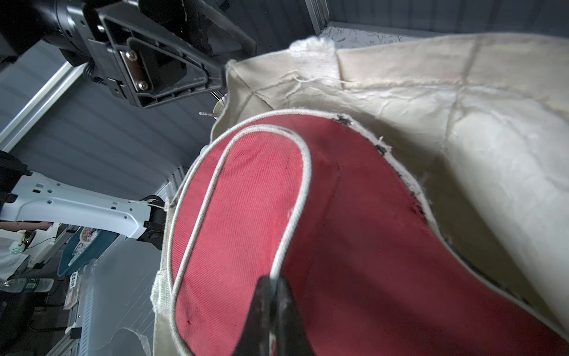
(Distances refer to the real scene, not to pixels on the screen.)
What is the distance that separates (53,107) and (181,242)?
2.020 feet

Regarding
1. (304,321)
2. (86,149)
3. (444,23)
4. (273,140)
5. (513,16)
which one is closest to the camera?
(304,321)

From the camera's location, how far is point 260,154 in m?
0.124

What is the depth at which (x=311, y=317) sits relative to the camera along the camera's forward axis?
0.092 meters

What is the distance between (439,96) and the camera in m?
0.098

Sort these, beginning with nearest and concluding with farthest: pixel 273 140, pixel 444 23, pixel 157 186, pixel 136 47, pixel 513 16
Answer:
pixel 273 140 < pixel 136 47 < pixel 513 16 < pixel 444 23 < pixel 157 186

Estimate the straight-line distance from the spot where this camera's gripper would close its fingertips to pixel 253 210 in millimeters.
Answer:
42

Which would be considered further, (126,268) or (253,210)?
(126,268)

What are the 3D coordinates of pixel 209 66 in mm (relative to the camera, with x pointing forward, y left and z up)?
(146, 49, 74)

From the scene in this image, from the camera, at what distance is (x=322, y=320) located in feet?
0.301

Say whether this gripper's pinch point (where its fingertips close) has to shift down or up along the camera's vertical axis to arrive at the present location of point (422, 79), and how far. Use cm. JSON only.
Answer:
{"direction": "up", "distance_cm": 9.3}

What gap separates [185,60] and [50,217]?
1.284 ft

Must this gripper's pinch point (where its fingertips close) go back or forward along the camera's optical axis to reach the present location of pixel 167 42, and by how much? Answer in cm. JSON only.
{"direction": "forward", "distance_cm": 4.1}

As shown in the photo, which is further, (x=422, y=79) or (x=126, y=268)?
(x=126, y=268)

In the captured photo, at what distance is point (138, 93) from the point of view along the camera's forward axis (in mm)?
157

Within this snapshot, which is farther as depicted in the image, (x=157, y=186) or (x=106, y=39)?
(x=157, y=186)

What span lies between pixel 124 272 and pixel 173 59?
733mm

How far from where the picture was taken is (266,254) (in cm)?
9.9

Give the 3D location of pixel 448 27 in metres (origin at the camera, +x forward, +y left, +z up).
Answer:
(0.444, -0.384, 0.307)

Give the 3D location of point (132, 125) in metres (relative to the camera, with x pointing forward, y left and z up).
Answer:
(0.595, 0.430, 0.137)

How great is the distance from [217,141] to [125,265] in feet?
2.387

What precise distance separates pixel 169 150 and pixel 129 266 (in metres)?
0.371

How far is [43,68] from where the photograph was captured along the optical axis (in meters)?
0.449

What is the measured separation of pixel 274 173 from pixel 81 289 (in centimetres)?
98.7

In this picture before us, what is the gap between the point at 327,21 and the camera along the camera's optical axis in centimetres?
71.5

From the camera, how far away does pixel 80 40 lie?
0.505ft

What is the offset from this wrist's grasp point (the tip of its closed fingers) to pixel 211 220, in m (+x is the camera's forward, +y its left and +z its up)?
(0.043, 0.046, 0.021)
